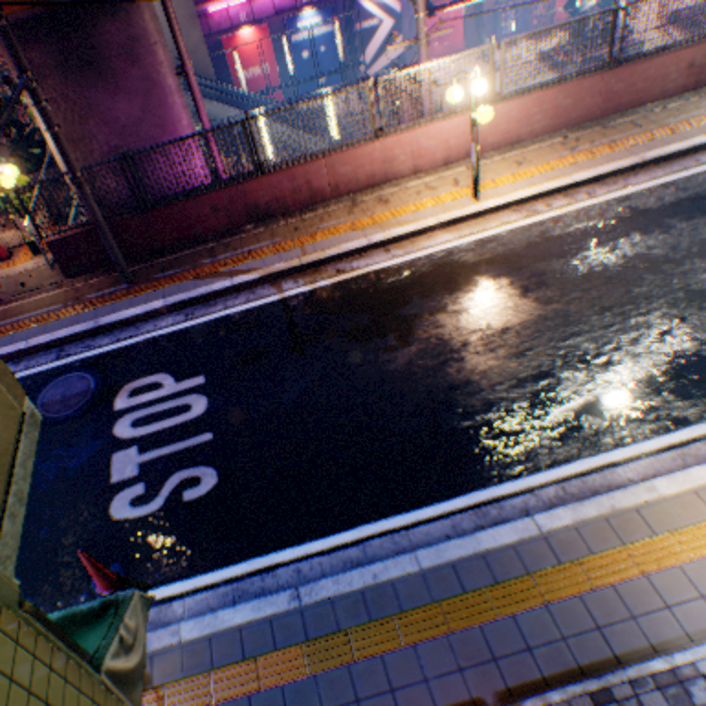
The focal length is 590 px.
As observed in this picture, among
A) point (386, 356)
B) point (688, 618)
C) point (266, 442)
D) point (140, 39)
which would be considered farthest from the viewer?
point (140, 39)

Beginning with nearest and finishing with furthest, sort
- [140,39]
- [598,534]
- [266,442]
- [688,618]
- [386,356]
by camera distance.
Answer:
[688,618]
[598,534]
[266,442]
[386,356]
[140,39]

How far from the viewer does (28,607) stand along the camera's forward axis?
2504 mm

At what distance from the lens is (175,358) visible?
33.1 feet

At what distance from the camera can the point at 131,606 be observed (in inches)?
144

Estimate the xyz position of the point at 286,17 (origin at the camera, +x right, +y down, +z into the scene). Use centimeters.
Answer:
(-363, -1789, 3080)

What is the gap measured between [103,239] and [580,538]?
944 centimetres

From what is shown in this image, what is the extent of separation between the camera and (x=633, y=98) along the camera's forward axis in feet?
43.6

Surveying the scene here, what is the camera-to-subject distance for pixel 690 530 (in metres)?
6.57

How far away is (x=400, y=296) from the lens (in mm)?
10427

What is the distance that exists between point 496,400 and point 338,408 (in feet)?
7.28

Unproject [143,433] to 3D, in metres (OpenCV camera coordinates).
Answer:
(-3.30, 1.26, 8.90)

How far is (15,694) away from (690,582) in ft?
20.3

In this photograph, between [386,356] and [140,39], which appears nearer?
[386,356]

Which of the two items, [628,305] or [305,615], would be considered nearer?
[305,615]

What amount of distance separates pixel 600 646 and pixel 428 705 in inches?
67.5

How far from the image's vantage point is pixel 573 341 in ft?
29.7

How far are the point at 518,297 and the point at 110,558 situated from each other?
7.29m

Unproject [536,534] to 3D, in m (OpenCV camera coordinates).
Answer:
(1.97, 1.99, 6.74)

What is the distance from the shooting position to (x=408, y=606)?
6.33 metres

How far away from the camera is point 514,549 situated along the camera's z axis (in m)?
6.65

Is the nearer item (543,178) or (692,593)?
(692,593)

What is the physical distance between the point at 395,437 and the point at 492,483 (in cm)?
141
